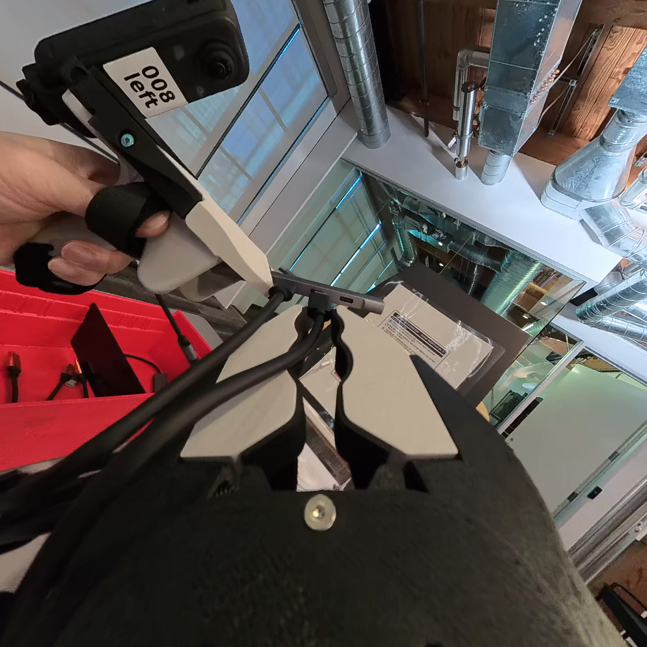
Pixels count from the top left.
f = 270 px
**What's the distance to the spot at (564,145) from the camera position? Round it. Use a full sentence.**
Measured from the camera, the spot at (564,145) is 2.5 m away.

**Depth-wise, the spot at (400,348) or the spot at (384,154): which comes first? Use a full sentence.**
Of the spot at (400,348) and the spot at (384,154), the camera is closer to the spot at (400,348).

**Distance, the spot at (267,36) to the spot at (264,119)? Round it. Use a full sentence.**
The spot at (267,36) and the spot at (264,119) sit about 0.6 m from each other.

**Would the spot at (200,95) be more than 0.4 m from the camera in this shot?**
No

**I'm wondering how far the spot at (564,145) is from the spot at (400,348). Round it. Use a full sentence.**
The distance of the spot at (400,348) from the spot at (564,145) is about 3.6 m.

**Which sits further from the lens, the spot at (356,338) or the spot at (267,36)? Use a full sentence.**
Looking at the spot at (267,36) and the spot at (356,338), the one further back is the spot at (267,36).

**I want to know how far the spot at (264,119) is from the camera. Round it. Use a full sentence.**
The spot at (264,119) has a depth from the camera of 2.9 m.

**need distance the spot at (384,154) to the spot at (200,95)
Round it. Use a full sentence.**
Measured in 3D, the distance from the spot at (384,154) to the spot at (200,95) is 3.6 m.

